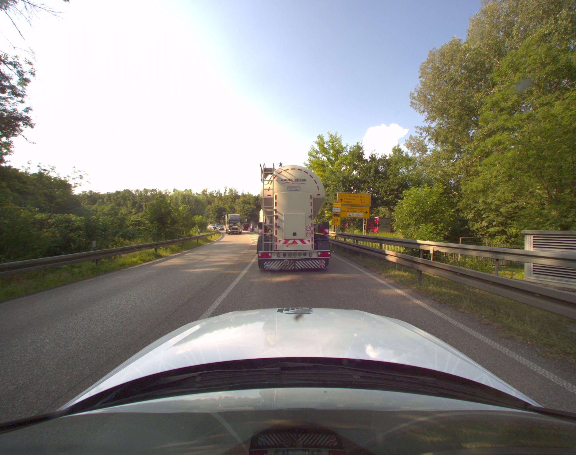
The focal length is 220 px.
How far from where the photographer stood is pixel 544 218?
27.1ft

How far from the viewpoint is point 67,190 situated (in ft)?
53.4

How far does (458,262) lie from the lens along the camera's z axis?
8.45 metres

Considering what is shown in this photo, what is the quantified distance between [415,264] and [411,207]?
33.4 ft

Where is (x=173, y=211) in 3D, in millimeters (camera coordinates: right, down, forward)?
(-10581, -1335, 19290)

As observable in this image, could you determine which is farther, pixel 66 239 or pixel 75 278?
pixel 66 239

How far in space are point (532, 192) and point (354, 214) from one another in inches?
389

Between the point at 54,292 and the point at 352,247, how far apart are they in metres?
10.3

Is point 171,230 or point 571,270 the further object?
point 171,230

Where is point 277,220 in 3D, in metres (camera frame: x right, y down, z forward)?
(-0.51, -0.22, 7.51)

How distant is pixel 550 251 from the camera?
6344mm

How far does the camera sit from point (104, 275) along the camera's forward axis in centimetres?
733

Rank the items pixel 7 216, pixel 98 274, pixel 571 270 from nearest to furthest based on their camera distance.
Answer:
pixel 571 270 < pixel 98 274 < pixel 7 216

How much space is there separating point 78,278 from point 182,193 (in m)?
45.7

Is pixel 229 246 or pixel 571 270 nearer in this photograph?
pixel 571 270

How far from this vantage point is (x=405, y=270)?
719cm

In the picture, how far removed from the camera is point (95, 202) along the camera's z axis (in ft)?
61.7

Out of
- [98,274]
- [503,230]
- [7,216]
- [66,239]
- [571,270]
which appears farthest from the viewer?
[503,230]

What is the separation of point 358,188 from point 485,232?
13248 mm

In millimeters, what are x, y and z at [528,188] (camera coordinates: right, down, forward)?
(10248, -1612, 9346)

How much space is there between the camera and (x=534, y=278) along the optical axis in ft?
21.6

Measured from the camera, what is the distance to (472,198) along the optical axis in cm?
2221

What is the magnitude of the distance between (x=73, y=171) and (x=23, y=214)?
197 inches
